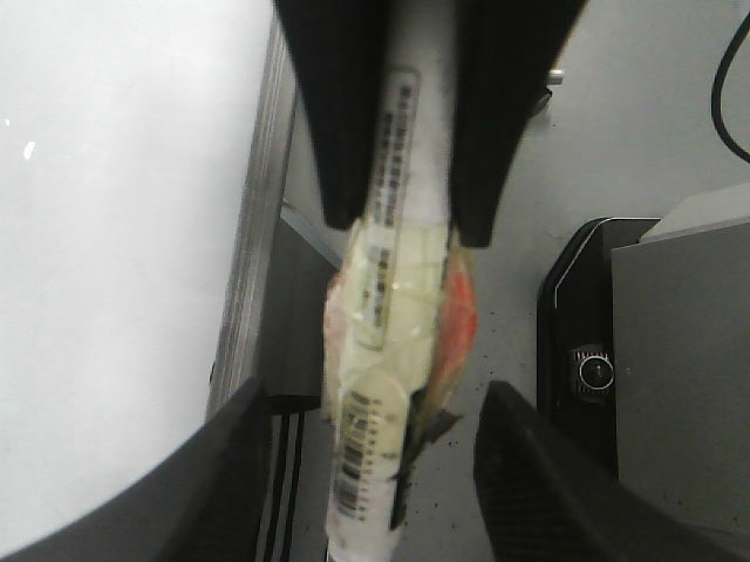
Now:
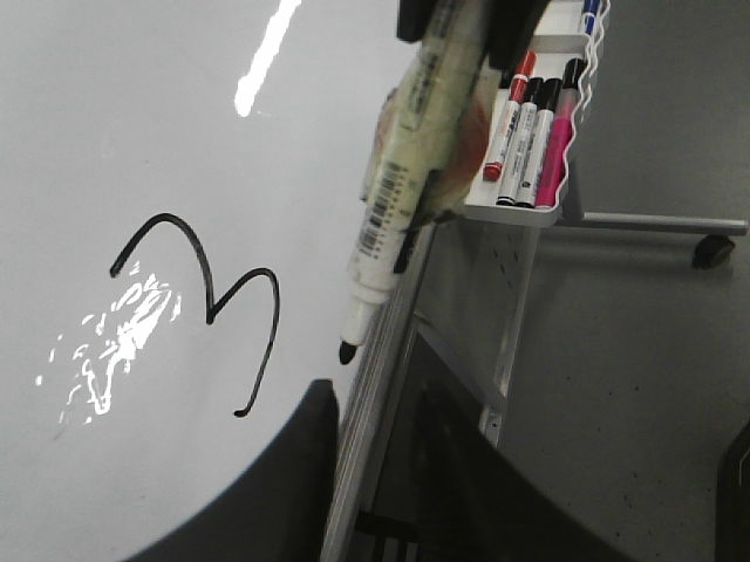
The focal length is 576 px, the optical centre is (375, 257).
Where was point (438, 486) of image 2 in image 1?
on the gripper
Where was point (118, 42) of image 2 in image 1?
out of view
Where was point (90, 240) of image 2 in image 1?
out of view
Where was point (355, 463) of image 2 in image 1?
[241, 367]
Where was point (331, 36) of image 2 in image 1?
out of view
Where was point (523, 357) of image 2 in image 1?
hidden
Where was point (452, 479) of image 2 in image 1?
on the gripper
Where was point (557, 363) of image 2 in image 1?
hidden
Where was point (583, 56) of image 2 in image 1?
out of view
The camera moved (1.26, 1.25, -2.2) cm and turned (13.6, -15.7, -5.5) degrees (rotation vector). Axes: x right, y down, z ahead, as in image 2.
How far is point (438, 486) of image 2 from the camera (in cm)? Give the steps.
In image 1: it moves with the camera, so can't triangulate
Depth by eye ≈ 8.8 cm
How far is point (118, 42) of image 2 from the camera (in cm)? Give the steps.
In image 1: out of view, so can't triangulate
Depth by eye ≈ 26.3 cm
